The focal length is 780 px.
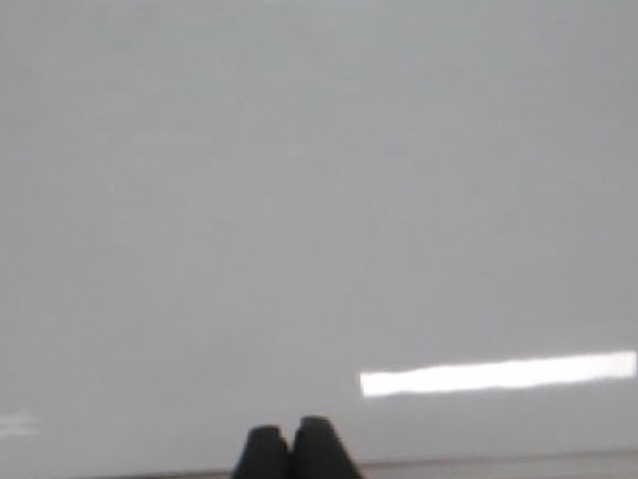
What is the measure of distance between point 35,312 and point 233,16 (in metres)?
0.156

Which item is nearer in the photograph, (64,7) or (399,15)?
(399,15)

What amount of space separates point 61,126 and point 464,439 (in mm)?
222

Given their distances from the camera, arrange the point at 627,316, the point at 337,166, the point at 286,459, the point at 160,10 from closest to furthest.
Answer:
1. the point at 286,459
2. the point at 627,316
3. the point at 337,166
4. the point at 160,10

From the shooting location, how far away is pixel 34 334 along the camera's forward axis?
0.339 meters

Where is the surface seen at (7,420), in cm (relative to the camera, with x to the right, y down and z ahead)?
(-13.5, 7.9, 33.4)

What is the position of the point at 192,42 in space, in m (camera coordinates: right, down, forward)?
(-0.056, -0.087, 0.349)

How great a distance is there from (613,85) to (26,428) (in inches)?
11.10

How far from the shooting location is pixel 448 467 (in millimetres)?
306

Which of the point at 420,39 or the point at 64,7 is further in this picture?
the point at 64,7

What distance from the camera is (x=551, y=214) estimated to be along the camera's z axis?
0.315 meters

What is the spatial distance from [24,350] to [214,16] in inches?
6.65

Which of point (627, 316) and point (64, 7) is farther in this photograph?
point (64, 7)

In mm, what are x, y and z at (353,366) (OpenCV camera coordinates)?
(14, 52, 317)

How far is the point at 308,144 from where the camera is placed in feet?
1.096

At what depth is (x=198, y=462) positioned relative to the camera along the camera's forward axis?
1.049 ft

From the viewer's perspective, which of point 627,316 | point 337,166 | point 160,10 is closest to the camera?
point 627,316

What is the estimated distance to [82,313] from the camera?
0.337 meters

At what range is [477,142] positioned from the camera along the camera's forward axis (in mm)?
323

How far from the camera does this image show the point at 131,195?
34.3 centimetres

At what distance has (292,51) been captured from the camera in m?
0.341

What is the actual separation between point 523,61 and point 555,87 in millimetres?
17

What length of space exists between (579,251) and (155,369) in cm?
18.0
